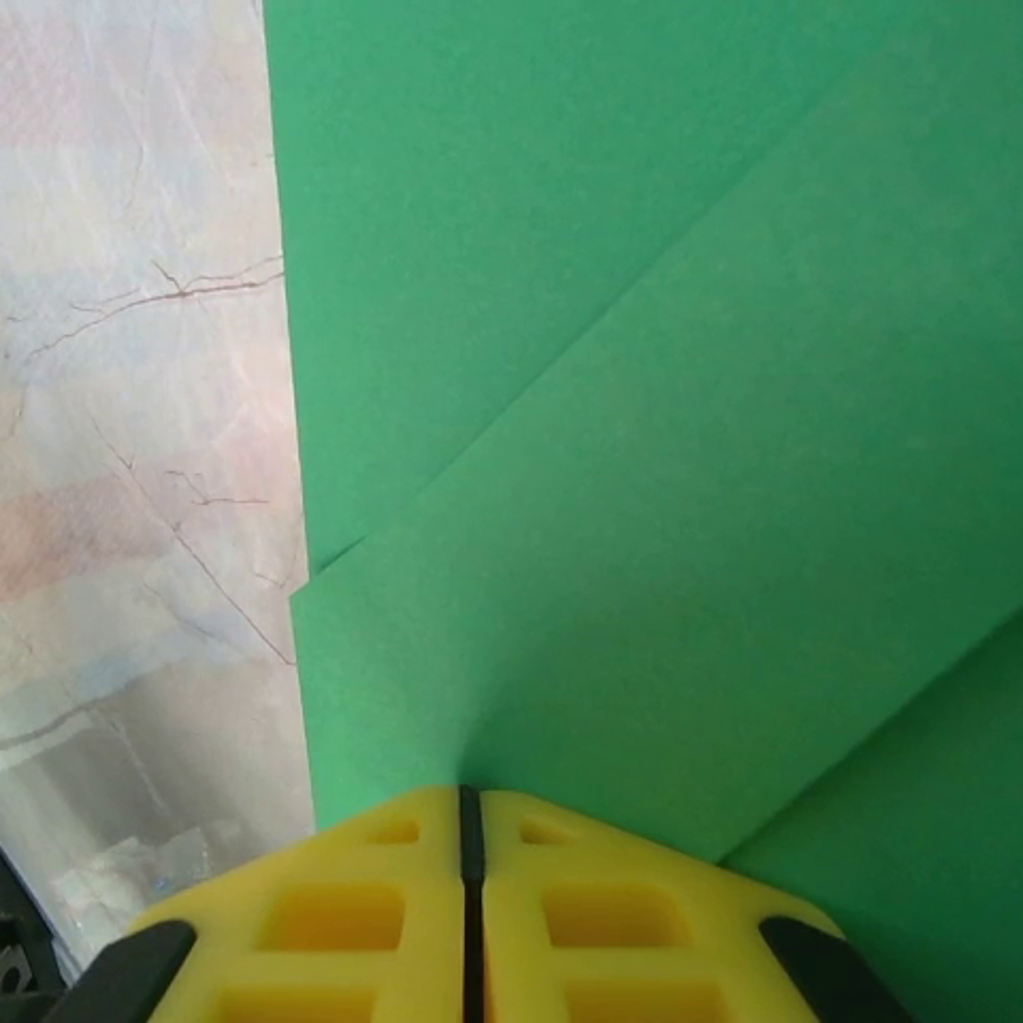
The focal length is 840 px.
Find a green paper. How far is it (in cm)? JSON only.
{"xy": [864, 414], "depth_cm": 5.1}
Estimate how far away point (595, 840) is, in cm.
7.5
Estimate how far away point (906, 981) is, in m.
0.06
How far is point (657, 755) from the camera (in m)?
0.07
